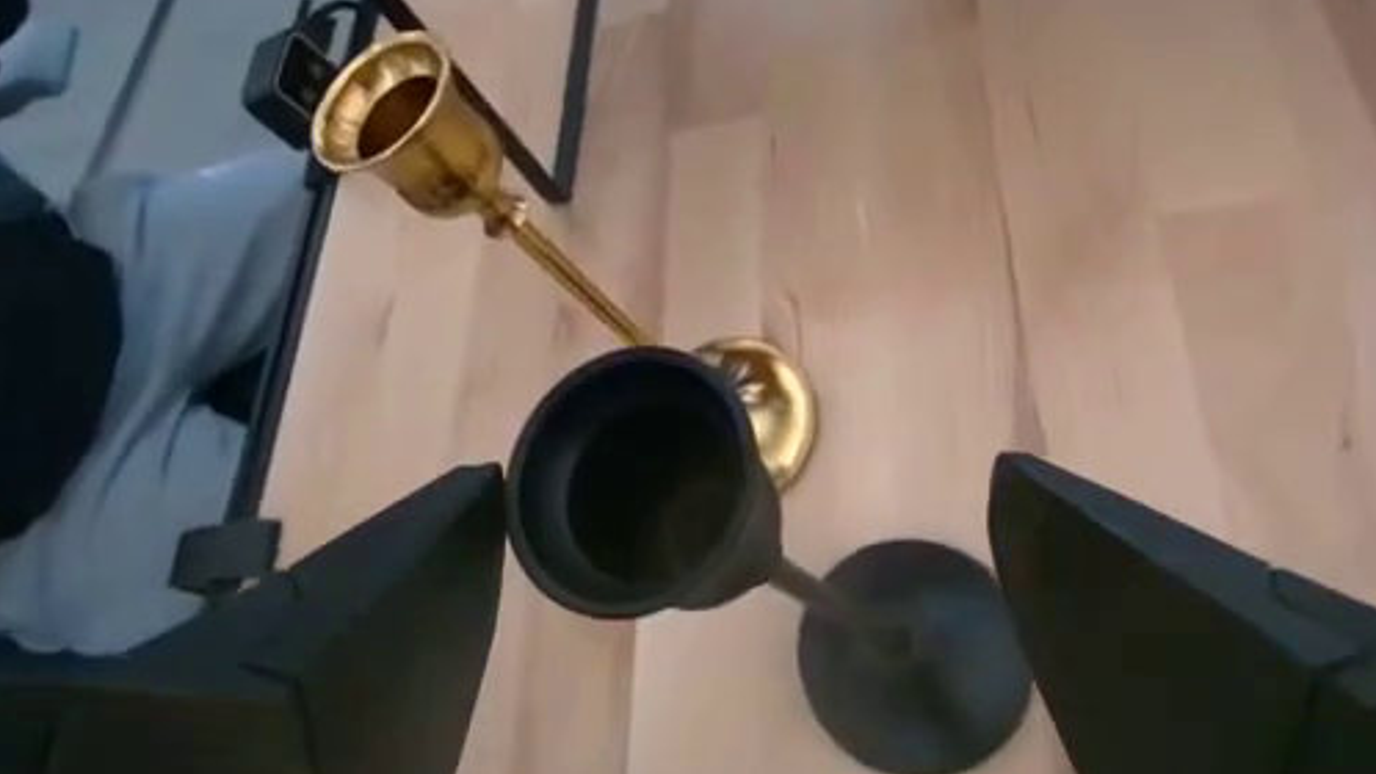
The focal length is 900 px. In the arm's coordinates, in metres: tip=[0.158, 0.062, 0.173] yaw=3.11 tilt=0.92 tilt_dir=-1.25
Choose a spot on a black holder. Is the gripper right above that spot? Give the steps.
Black holder: at (639, 485)
Spot straight below the gripper: (973, 676)
Offset right in the picture ~ -0.021 m
Offset up in the picture ~ 0.006 m
Picture right, in the arm's axes = (cos(yaw), sin(yaw)) = (cos(3.11), sin(3.11)) = (-1.000, 0.032)
Picture up, in the arm's axes = (-sin(yaw), cos(yaw)) = (-0.032, -1.000)
Move = offset right * picture right + offset up * picture up = -0.021 * (-1.000, 0.032) + 0.006 * (-0.032, -1.000) = (0.021, -0.007) m
New position = tip + move = (0.158, 0.062) + (0.021, -0.007) = (0.179, 0.055) m
Distance to move = sqrt(0.021**2 + (-0.007)**2) = 0.022 m
Lined up (within 0.02 m)? 0.022 >= 0.02, so no
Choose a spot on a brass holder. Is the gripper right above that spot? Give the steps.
Brass holder: at (410, 120)
Spot straight below the gripper: (973, 676)
Offset right in the picture ~ -0.072 m
Offset up in the picture ~ 0.088 m
Picture right, in the arm's axes = (cos(yaw), sin(yaw)) = (cos(3.11), sin(3.11)) = (-1.000, 0.032)
Picture up, in the arm's axes = (-sin(yaw), cos(yaw)) = (-0.032, -1.000)
Move = offset right * picture right + offset up * picture up = -0.072 * (-1.000, 0.032) + 0.088 * (-0.032, -1.000) = (0.069, -0.090) m
New position = tip + move = (0.158, 0.062) + (0.069, -0.090) = (0.227, -0.028) m
Distance to move = sqrt(0.069**2 + (-0.090)**2) = 0.113 m
Lined up (within 0.02 m)? 0.113 >= 0.02, so no
